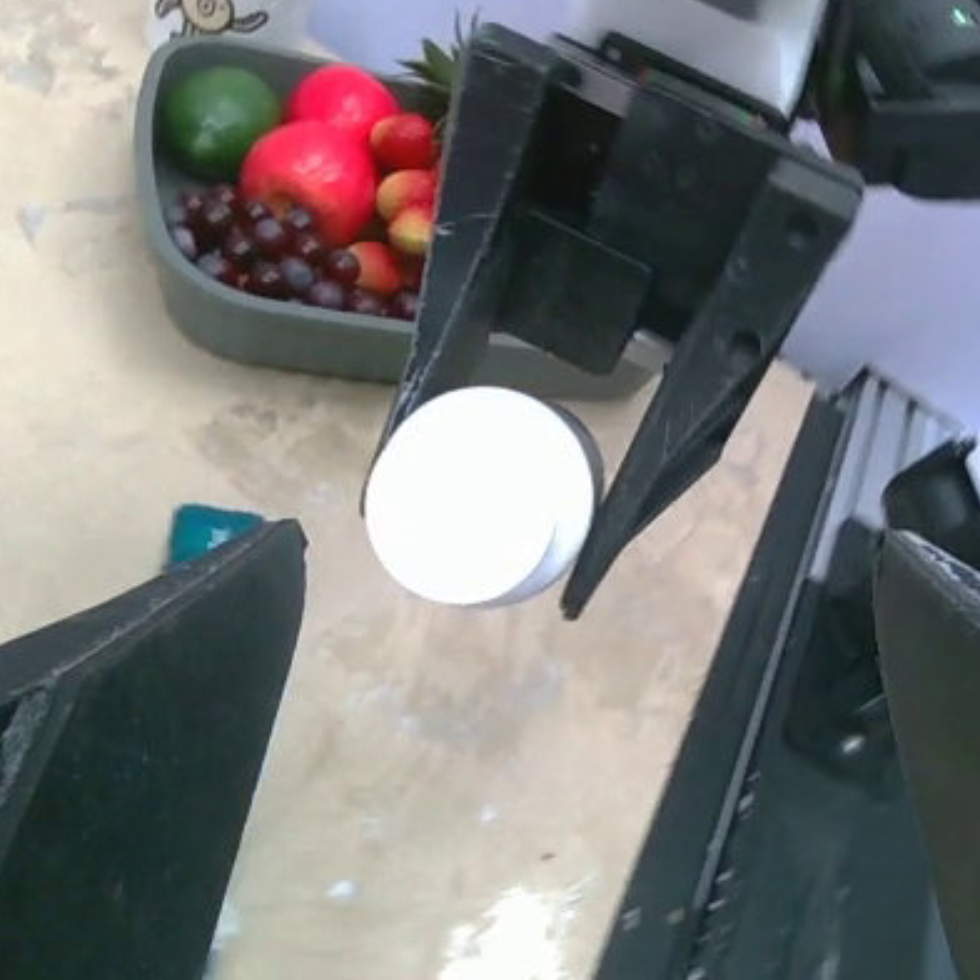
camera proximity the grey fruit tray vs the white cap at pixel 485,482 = The white cap.
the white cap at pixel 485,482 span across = 5.2 cm.
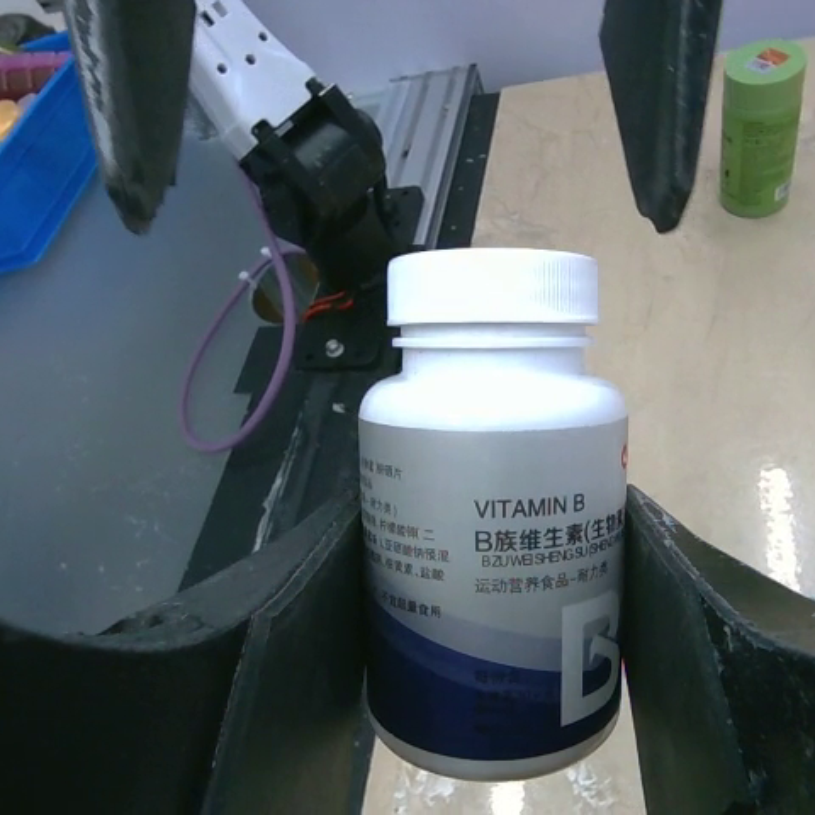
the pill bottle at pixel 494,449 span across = 4.5 cm.
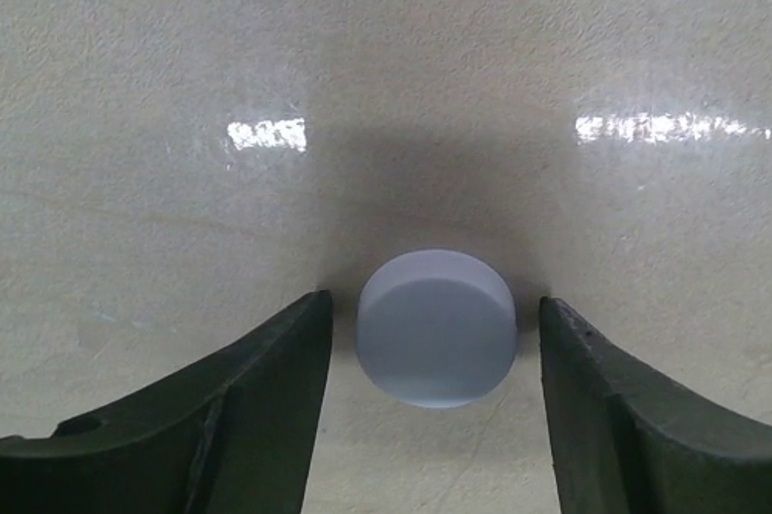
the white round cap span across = 3.6 cm.
